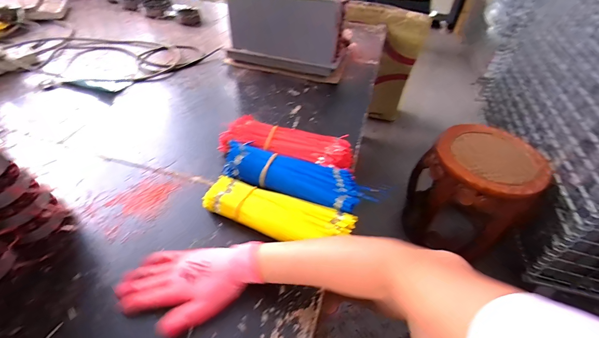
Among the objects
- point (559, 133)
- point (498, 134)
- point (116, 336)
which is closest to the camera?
point (116, 336)

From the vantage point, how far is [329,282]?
0.369 metres

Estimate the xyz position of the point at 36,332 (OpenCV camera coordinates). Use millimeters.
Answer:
(-336, 208, 384)

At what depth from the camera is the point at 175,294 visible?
39.9cm

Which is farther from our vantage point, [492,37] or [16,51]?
[492,37]

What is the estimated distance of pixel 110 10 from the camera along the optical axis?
1.150 m

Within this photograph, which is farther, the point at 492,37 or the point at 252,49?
the point at 492,37

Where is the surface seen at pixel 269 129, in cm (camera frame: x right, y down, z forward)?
(-6.0, -8.0, 60.8)

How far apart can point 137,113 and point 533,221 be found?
1.109 metres

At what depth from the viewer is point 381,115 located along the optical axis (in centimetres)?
155.7

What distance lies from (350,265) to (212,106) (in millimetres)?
551

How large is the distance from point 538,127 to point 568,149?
0.190 metres

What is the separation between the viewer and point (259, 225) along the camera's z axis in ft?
1.528

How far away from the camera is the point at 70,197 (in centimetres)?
52.7

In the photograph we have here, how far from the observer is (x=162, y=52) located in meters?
0.908

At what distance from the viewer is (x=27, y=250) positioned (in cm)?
45.7

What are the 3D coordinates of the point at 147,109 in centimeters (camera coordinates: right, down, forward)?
(-36.3, -14.2, 71.8)

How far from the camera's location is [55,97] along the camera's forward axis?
72.4cm

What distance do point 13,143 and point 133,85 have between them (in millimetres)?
283

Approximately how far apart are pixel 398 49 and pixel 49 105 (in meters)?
1.157

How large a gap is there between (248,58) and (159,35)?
1.293 feet

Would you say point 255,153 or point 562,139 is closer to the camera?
point 255,153

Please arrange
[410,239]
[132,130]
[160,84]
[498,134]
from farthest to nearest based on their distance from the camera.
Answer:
1. [410,239]
2. [498,134]
3. [160,84]
4. [132,130]
